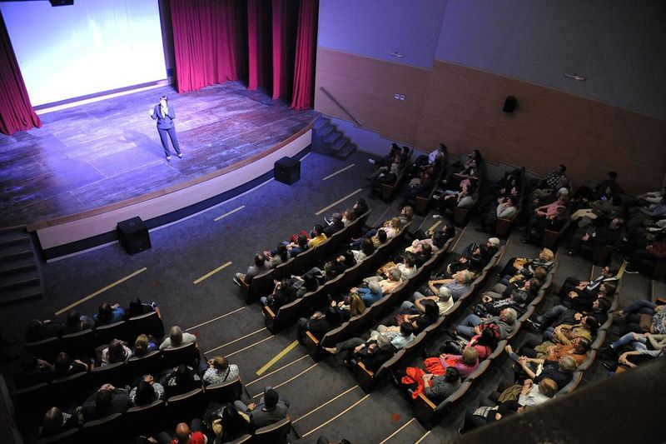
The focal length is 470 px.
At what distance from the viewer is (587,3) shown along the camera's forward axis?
7.62 meters

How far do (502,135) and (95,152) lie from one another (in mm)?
7805

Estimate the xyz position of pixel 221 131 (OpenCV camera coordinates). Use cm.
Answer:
(-233, -190, 984)

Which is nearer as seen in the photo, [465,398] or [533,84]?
[465,398]

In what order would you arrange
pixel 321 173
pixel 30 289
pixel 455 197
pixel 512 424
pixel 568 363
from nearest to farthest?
1. pixel 512 424
2. pixel 568 363
3. pixel 30 289
4. pixel 455 197
5. pixel 321 173

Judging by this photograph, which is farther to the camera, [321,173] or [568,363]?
[321,173]

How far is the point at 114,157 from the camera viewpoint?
8.52 metres

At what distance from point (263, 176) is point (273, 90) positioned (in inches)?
126

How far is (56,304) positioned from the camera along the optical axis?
6406 millimetres

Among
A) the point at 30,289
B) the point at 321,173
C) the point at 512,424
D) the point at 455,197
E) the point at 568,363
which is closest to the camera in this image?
the point at 512,424

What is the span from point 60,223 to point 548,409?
7.66m

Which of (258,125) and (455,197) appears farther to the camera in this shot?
(258,125)

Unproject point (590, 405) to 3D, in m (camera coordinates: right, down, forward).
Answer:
(0.29, 0.21, 0.53)

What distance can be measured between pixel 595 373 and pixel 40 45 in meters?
10.5

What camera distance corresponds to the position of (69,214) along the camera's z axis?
6.97 meters

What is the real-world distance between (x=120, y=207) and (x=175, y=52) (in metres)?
5.06

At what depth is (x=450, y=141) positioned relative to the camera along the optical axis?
32.9ft

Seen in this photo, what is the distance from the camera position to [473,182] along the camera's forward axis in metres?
8.84

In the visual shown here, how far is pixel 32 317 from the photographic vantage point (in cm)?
618

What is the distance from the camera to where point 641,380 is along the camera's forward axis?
22.6 inches

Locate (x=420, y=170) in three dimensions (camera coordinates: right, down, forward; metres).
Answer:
(1.75, -1.03, 9.33)

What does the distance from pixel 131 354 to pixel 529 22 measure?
8105 mm

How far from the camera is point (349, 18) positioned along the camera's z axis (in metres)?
10.0
